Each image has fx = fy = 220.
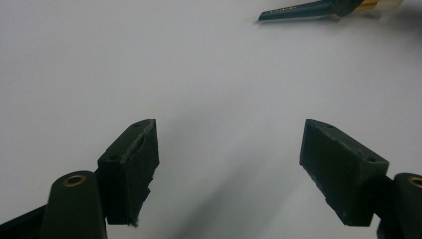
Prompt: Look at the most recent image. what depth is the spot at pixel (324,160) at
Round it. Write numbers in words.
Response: nine centimetres

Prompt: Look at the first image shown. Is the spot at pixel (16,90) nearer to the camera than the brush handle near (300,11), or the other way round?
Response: the spot at pixel (16,90)

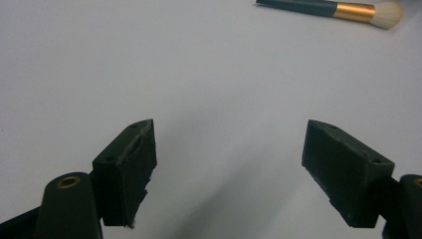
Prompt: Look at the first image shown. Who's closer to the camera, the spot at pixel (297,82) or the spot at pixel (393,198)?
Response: the spot at pixel (393,198)

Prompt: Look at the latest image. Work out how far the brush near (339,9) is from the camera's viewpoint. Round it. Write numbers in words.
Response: twenty-seven centimetres

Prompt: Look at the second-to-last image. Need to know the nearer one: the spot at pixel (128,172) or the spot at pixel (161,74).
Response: the spot at pixel (128,172)

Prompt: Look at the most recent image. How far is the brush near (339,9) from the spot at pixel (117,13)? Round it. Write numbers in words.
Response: twenty-seven centimetres

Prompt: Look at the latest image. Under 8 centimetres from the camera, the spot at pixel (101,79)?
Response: no

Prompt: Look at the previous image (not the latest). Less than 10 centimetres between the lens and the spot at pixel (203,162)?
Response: no

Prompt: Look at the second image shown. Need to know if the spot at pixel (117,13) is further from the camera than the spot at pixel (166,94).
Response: yes

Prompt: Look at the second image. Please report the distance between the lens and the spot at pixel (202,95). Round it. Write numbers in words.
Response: twenty centimetres

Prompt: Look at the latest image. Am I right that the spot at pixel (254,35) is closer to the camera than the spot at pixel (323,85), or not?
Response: no

